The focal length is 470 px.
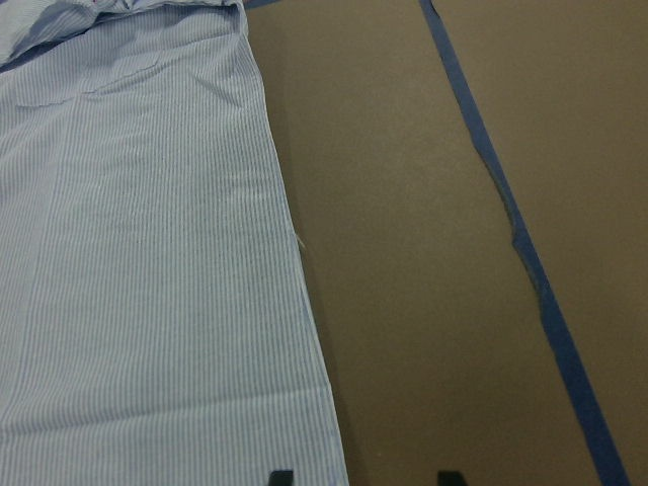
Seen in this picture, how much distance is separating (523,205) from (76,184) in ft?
0.893

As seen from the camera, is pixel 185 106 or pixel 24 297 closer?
pixel 24 297

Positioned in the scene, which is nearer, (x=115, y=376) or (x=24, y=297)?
(x=115, y=376)

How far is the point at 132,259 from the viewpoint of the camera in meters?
0.266

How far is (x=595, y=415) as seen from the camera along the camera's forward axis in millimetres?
190

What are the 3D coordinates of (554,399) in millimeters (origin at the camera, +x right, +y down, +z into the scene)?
(96, 66, 195)

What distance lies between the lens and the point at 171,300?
24.9 cm

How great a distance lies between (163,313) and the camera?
0.245 m

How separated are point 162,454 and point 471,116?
0.242 meters

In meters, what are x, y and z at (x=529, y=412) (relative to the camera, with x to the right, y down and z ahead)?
(0.085, 0.071, 0.195)

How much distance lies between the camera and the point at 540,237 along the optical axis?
0.761 ft

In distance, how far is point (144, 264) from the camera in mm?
263

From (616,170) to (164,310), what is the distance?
0.810 feet

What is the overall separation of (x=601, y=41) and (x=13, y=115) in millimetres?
408

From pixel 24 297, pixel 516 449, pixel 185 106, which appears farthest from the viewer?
pixel 185 106

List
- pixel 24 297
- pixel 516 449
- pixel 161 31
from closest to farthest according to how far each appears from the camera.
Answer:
pixel 516 449 → pixel 24 297 → pixel 161 31

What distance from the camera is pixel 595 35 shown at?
0.958 ft

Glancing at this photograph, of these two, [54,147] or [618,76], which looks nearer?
[618,76]

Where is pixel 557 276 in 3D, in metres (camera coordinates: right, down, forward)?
(0.109, 0.017, 0.221)

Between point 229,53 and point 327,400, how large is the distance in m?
0.253

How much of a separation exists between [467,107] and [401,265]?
112 millimetres

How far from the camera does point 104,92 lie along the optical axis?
1.127 ft

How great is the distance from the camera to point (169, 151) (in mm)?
303
